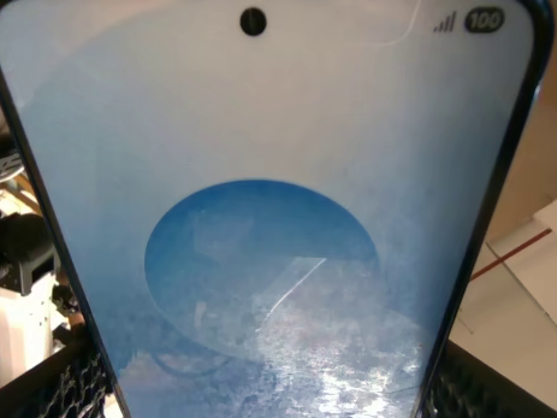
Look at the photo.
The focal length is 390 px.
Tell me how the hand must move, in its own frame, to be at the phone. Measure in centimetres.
0.1 cm to the right; 5.5 cm up; 0.5 cm back.

